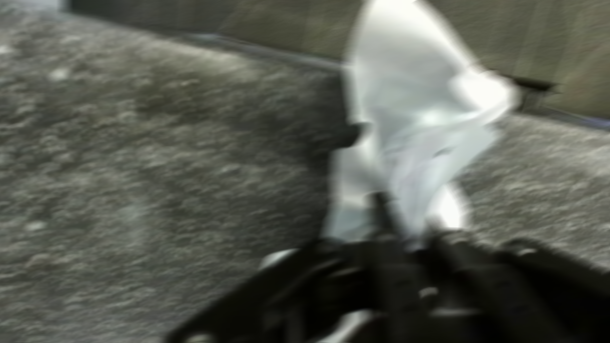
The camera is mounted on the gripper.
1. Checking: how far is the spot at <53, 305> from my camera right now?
Approximately 8.2 in.
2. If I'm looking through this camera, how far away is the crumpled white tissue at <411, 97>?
Roughly 5.9 in from the viewpoint.
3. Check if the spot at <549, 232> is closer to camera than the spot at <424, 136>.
No
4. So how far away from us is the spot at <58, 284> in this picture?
Around 8.1 in.
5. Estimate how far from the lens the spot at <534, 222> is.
7.5 in, roughly.
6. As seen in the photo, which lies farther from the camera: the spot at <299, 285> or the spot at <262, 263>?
The spot at <262, 263>, it's more distant.
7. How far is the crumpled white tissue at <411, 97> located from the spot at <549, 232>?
I'd say 4.3 in.
